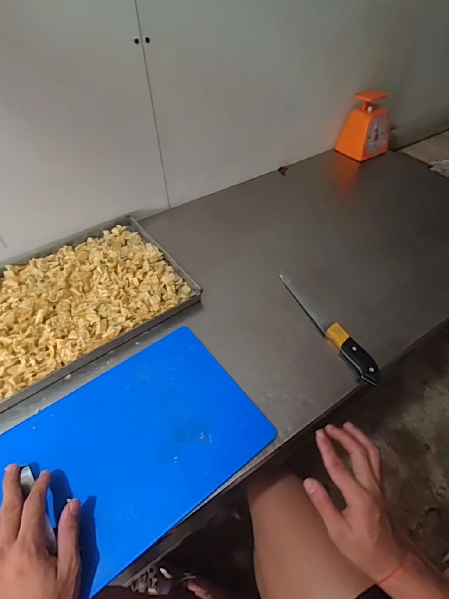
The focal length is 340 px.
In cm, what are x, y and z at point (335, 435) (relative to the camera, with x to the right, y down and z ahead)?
(16.3, 19.9, 49.5)

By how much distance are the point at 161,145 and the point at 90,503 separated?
2.200 feet

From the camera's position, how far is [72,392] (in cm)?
52.3

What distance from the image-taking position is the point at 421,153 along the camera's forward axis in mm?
1183

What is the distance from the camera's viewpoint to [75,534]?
377 mm

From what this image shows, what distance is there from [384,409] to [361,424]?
0.362 feet

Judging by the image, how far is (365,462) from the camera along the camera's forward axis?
458 millimetres

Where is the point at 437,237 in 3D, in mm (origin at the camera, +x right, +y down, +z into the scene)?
(503, -145, 796)

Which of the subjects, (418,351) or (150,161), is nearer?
(150,161)

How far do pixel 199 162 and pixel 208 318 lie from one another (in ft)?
1.333

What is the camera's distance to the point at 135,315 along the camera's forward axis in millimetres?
606

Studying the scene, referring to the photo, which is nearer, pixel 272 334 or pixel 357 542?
pixel 357 542

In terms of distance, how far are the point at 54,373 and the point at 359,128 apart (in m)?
0.971

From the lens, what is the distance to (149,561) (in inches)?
37.08

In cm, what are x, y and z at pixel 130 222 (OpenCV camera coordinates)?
(-21.9, -17.8, 78.4)

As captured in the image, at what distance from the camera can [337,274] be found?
2.208 feet

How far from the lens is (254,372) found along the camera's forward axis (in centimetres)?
54.4

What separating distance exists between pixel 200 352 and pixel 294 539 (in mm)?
353

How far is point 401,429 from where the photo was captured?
128.7cm

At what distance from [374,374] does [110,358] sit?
429 millimetres

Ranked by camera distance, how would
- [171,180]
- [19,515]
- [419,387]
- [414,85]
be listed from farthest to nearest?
[419,387]
[414,85]
[171,180]
[19,515]

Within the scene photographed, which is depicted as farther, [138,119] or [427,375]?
[427,375]

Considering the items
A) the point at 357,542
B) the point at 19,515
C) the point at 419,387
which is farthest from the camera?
the point at 419,387
